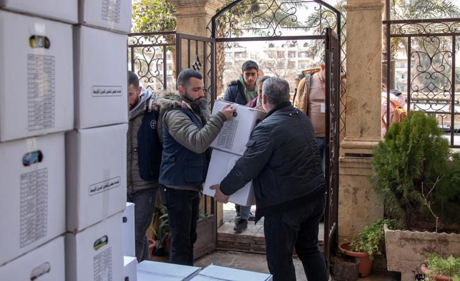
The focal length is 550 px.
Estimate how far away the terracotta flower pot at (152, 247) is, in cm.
556.6
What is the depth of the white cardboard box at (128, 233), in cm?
286.7
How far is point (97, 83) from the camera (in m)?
2.062
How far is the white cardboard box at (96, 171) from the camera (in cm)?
203.9
